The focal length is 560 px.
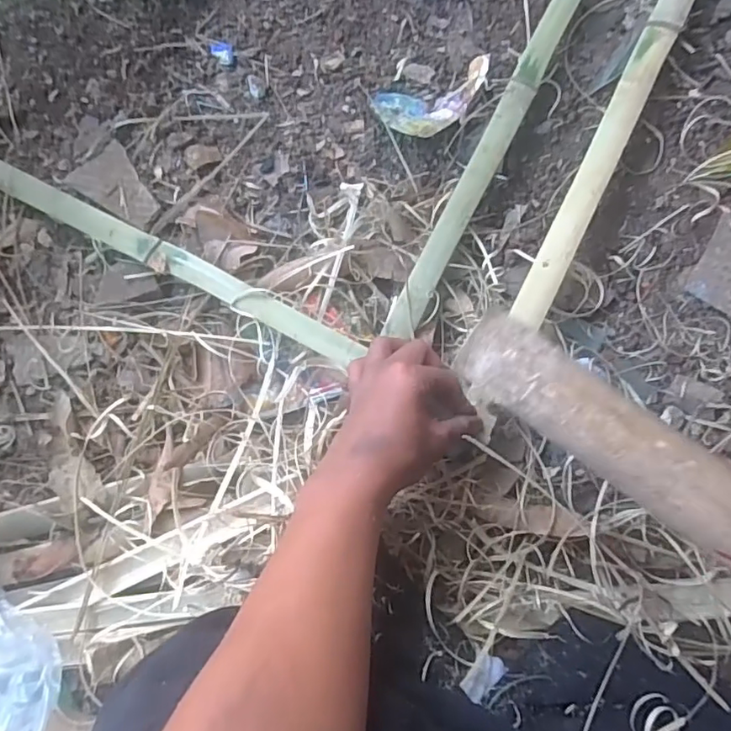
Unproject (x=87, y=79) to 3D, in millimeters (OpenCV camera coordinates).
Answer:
(-273, -281, 550)

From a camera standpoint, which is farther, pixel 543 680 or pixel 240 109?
pixel 240 109

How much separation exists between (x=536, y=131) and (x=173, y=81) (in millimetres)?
351

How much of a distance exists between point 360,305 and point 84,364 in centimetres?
24.3

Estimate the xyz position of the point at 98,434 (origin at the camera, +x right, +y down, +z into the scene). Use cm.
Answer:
(-22.1, 5.7, 46.6)

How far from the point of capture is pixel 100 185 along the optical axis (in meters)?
0.516

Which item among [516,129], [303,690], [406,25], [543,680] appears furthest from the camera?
[406,25]

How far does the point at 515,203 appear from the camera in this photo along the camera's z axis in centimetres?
50.8

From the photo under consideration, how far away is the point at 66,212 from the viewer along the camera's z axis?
499 millimetres

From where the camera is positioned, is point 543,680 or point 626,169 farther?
point 626,169

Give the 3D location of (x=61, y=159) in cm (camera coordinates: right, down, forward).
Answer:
(-28.5, -19.3, 52.5)

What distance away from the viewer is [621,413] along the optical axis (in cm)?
28.3

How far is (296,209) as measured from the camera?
0.509m

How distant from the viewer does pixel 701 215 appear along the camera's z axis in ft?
1.552

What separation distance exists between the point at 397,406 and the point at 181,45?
17.52 inches

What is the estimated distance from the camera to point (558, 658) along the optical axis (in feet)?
1.264

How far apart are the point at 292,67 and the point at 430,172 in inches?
6.82

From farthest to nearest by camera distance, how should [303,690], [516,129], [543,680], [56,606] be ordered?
[516,129]
[56,606]
[543,680]
[303,690]

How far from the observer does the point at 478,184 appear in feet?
1.580

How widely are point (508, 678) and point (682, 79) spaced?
52.4 centimetres

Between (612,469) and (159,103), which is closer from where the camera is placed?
(612,469)

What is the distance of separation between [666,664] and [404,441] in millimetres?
242

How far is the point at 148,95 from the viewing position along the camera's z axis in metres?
0.542
